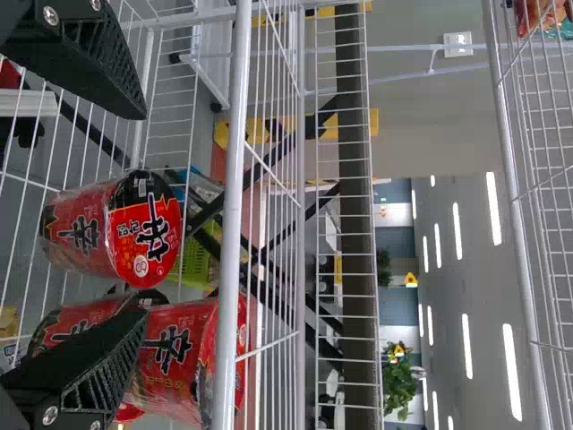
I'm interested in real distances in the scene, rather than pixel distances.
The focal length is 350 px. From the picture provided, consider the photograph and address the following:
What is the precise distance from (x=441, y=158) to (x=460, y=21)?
656mm

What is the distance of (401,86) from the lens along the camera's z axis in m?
1.580

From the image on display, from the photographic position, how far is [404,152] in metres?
1.856

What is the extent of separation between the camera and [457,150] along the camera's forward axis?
180.5cm

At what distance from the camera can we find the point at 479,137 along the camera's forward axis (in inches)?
65.88

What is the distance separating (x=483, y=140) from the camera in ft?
5.550

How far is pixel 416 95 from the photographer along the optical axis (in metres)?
1.554

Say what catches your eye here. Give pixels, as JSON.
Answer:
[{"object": "high shelf", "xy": [528, 215]}, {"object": "colourful bag", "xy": [538, 16]}]

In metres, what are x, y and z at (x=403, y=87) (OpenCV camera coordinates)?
(0.506, -0.564, 1.576)

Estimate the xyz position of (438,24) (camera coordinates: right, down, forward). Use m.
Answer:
(0.680, -0.869, 1.610)

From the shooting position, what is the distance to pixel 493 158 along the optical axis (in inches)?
74.26

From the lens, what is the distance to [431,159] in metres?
1.936
